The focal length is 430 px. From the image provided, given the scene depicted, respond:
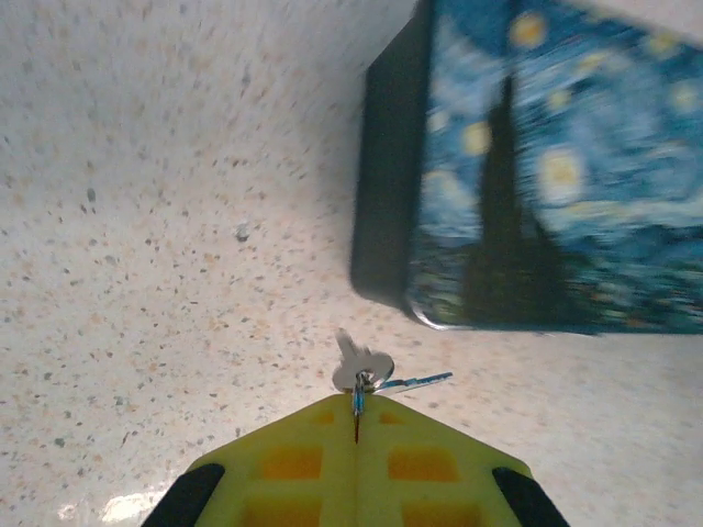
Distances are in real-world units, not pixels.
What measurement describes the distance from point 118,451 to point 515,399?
0.690 feet

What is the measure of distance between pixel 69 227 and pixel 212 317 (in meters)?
0.070

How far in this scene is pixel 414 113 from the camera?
0.150 meters

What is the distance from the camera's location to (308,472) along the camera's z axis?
0.068m

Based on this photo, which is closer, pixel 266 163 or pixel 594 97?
pixel 594 97

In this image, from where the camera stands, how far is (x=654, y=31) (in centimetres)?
17.7

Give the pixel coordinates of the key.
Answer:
(360,367)

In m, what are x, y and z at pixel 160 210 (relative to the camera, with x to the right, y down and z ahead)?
(-0.085, -0.023, 0.189)

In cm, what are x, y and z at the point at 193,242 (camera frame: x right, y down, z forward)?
(-7.1, -0.9, 19.4)

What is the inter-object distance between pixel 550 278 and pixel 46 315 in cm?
20.5

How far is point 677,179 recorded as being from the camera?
0.603 ft

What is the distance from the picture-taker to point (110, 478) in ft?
0.607

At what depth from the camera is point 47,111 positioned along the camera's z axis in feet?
0.572

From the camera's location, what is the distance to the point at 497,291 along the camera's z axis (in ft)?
0.512

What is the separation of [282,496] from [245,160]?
16.8 centimetres

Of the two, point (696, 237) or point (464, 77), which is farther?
point (696, 237)

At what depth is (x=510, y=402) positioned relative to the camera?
250mm
